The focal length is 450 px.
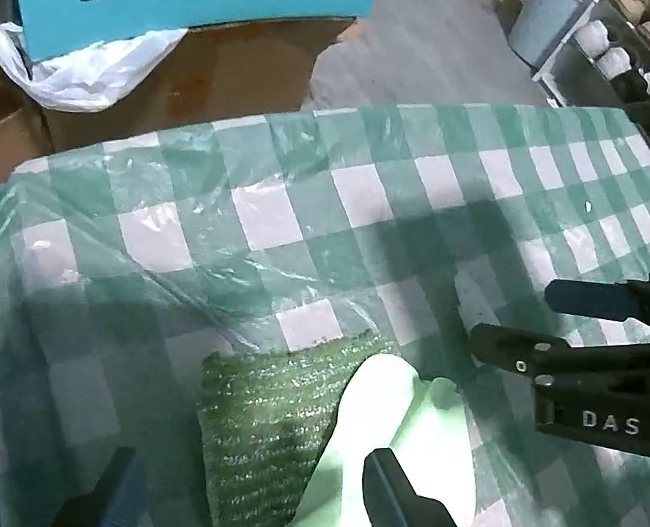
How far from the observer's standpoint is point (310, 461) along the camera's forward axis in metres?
0.177

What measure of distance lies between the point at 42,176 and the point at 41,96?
0.192m

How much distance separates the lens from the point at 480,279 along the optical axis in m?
0.272

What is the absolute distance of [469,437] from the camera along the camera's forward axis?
0.228 m

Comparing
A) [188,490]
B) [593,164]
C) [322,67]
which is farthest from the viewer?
[322,67]

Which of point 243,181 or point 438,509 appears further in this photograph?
point 243,181

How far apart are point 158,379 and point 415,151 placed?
206mm

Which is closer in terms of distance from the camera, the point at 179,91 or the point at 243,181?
the point at 243,181

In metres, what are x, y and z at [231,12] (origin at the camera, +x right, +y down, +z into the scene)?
(-0.076, -0.240, 0.369)

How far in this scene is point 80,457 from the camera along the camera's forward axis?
147mm

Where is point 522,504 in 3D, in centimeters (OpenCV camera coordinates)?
(12.3, 13.3, 21.9)

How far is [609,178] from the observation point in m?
0.363

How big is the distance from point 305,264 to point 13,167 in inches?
19.27

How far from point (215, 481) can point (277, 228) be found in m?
0.129

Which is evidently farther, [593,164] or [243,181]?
[593,164]

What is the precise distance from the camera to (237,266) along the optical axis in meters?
0.218

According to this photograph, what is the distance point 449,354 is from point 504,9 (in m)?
1.584

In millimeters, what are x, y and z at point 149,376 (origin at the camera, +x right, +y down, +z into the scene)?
(-74, 47, 176)

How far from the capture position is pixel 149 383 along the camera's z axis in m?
0.175

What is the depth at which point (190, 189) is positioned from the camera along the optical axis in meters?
0.219

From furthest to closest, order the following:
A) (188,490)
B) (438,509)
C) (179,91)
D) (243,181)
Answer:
(179,91) → (243,181) → (188,490) → (438,509)

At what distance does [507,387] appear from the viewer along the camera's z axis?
24.9cm

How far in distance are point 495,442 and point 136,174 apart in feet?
0.797
